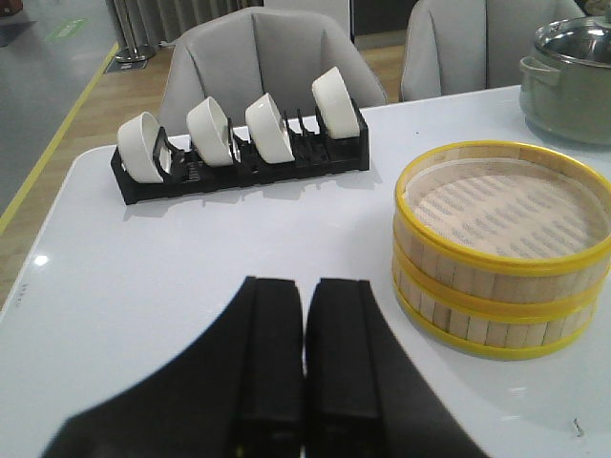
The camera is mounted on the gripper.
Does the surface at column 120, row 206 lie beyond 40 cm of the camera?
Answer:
yep
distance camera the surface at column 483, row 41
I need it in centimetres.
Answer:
109.7 cm
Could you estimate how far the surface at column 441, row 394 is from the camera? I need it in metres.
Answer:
0.448 m
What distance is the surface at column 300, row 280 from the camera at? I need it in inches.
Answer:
23.1 in
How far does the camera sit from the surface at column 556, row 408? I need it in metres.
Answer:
0.425 m
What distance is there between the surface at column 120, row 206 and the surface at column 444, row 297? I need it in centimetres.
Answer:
52.9 cm
